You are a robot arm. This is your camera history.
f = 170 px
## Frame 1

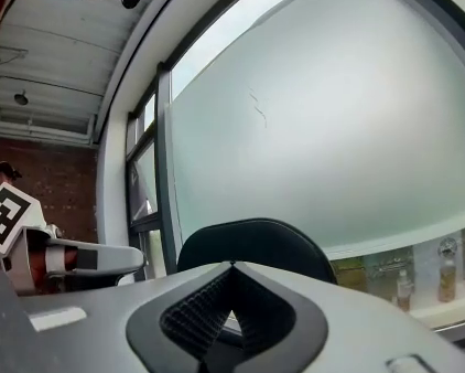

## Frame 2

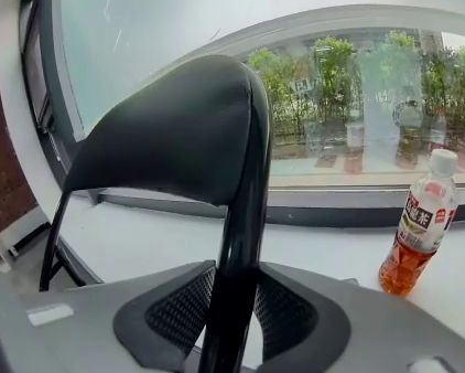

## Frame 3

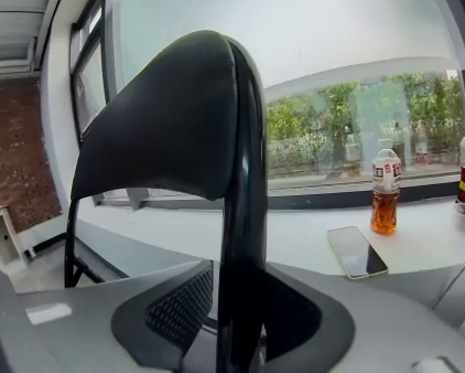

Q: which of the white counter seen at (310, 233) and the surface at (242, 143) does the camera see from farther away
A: white counter seen at (310, 233)
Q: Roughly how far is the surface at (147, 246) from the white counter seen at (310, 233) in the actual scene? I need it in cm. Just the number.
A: 51.2
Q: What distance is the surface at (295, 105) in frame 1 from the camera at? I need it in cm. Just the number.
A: 57.9
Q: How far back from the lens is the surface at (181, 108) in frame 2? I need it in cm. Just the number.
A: 9.2
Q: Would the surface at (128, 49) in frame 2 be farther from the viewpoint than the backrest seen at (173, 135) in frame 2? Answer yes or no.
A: Yes.
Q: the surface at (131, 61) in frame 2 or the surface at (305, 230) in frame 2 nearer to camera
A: surface at (305, 230) in frame 2
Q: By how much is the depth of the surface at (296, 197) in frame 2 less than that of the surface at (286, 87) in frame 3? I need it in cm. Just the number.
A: 12.7
